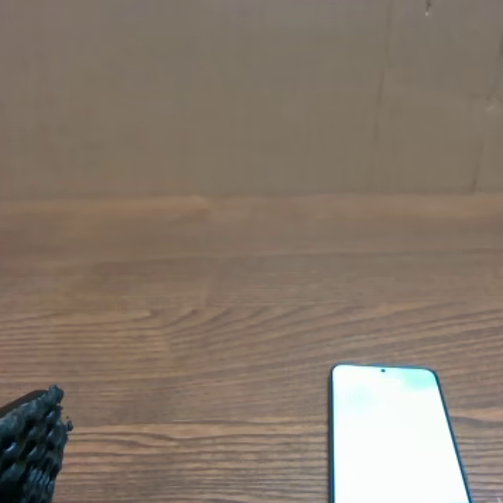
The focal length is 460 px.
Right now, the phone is 20.2 cm from the gripper tips.
